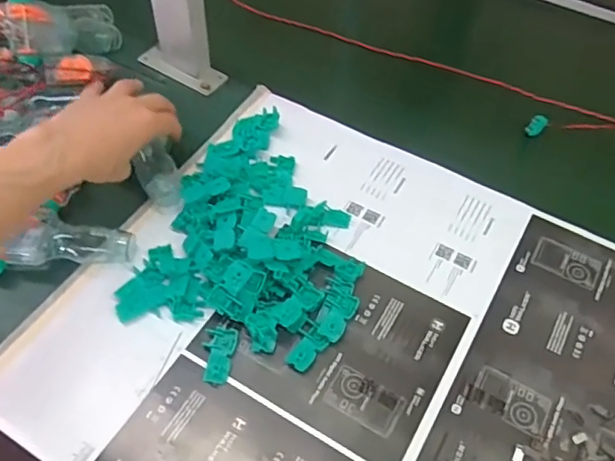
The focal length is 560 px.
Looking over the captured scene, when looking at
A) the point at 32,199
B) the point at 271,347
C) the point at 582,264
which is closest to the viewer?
the point at 32,199

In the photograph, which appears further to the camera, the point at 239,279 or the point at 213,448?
the point at 239,279

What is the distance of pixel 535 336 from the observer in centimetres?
45.3

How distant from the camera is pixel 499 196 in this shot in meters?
0.54

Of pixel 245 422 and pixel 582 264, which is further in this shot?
pixel 582 264

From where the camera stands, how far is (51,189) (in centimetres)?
40.2

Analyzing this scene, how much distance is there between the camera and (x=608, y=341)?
45.1cm

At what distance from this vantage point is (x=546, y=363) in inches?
17.31

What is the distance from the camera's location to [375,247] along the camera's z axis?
50.0 centimetres

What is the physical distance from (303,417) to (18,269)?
263 millimetres

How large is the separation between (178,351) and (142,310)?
4.7cm

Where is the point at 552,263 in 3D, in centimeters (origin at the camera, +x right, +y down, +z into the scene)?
(21.7, 2.9, 49.5)

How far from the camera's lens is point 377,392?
0.42m

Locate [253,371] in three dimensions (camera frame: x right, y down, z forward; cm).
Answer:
(-4.1, 10.8, 42.8)

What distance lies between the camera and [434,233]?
1.678ft

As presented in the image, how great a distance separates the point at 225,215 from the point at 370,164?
6.28 inches

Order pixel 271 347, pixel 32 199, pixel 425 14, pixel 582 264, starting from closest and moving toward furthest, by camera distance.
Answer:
pixel 32 199 < pixel 271 347 < pixel 582 264 < pixel 425 14

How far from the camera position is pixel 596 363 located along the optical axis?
0.44m

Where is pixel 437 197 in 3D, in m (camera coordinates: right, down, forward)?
(0.124, -0.032, 0.536)

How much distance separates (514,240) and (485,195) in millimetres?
56

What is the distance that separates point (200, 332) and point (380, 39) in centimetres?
127.5

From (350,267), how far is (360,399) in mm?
112

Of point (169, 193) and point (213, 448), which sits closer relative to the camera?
point (213, 448)
